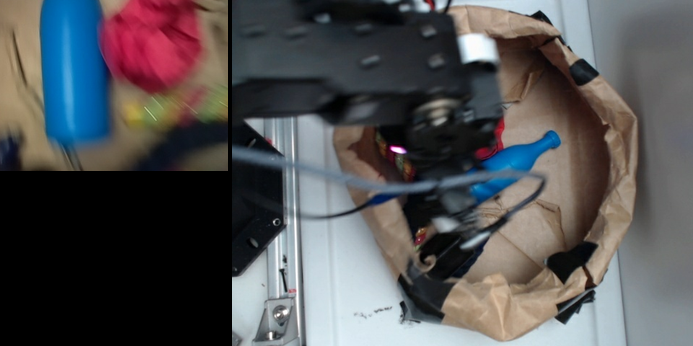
what is distance between point (39, 137) and point (127, 90)
(in cm) Reply in plain English.
Answer: It comes to 5.2 cm.
dist point (86, 151) to point (14, 77) (cm)? Reply in plain English.
Answer: I'd say 5.4 cm.
Range to point (39, 137) (cm)? Reply in plain English.
Answer: Point (39, 137) sits about 12.1 cm away.
How far is point (70, 85) located from point (35, 19) (cm)? Reply in plain English.
Answer: It's about 4.6 cm.
Give me the range from the camera to point (35, 19). (in cm) Reply in plain English.
Answer: Roughly 12.7 cm from the viewpoint.
